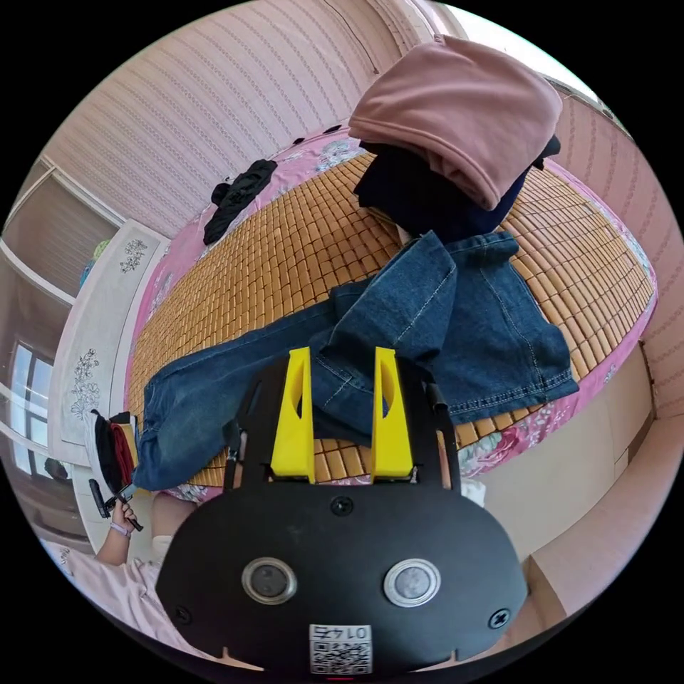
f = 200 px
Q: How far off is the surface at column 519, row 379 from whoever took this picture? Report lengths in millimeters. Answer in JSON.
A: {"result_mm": 184}
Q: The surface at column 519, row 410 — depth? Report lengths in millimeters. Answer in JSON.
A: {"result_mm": 179}
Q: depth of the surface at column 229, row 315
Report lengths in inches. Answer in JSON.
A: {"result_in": 18.0}
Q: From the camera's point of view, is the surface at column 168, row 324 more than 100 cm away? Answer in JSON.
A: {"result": false}
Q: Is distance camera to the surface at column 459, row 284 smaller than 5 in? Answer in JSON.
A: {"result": false}
